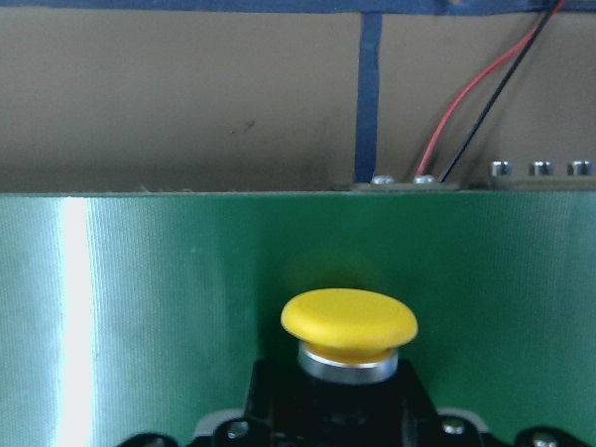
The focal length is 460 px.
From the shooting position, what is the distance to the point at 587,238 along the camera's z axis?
156 millimetres

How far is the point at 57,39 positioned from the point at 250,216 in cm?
14.2

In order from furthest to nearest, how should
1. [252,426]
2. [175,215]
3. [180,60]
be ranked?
1. [180,60]
2. [175,215]
3. [252,426]

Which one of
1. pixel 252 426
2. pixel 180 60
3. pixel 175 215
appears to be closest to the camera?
pixel 252 426

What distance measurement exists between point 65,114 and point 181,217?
0.108 meters

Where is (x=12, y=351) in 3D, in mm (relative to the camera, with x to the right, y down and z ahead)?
(-97, 43, 156)

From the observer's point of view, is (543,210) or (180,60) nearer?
(543,210)

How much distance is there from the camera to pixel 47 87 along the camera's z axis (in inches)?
8.50

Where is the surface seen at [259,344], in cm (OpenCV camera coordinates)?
(-1.3, 4.1, 15.8)

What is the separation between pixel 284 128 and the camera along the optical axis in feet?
0.722

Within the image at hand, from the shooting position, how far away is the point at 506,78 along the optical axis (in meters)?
0.213

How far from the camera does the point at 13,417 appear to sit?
6.22 inches

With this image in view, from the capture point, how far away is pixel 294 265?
155 mm

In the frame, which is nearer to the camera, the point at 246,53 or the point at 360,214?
the point at 360,214

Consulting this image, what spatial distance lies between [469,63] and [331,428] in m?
0.179

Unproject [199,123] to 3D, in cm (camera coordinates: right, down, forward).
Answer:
(-4.7, -4.8, 21.9)

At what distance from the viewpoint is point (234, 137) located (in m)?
0.220

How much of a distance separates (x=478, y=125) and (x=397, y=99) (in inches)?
1.54

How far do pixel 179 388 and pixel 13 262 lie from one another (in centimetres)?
7.0

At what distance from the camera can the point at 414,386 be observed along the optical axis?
5.19 inches

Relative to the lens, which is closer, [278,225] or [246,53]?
[278,225]

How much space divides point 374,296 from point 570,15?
0.177 m

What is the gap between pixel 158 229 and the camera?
6.00 inches
